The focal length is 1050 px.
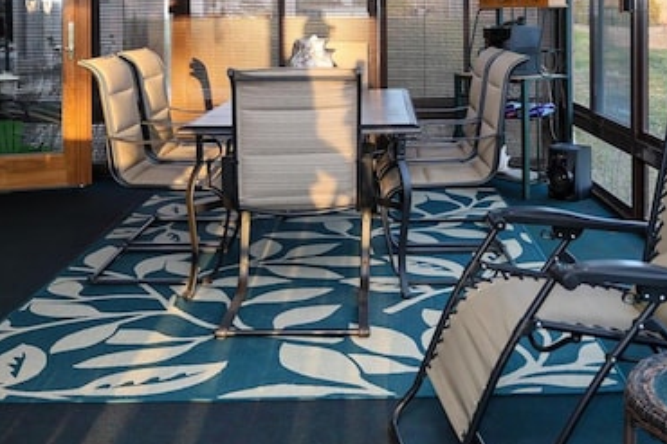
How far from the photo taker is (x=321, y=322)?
4.42 m

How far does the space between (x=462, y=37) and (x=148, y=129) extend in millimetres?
3633

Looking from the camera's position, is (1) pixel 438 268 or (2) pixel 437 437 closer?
(2) pixel 437 437

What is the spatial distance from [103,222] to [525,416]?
4042mm

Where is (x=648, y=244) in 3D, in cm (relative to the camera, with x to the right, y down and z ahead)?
(100, 7, 328)

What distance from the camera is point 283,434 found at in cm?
323

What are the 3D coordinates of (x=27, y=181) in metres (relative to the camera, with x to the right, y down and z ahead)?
(-2.26, -0.30, 8.07)

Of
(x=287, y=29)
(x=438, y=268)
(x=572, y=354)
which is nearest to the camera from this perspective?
(x=572, y=354)

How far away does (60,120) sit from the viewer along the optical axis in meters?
8.18

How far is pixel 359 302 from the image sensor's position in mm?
4530

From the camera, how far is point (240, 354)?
159 inches

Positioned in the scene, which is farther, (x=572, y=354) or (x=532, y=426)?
(x=572, y=354)

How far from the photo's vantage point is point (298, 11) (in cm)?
883

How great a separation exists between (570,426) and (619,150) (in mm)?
4641

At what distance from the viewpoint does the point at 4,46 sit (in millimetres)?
8134

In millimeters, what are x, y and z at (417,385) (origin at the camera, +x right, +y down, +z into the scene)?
(262, 509, 3275)

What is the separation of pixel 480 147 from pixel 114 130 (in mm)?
1879

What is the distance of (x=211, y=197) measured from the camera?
7163 mm

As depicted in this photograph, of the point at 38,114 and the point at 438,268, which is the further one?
the point at 38,114

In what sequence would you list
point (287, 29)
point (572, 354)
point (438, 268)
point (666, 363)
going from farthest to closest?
point (287, 29), point (438, 268), point (572, 354), point (666, 363)

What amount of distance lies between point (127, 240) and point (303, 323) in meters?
2.06

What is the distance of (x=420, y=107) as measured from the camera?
8971mm

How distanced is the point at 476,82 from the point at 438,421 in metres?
3.23
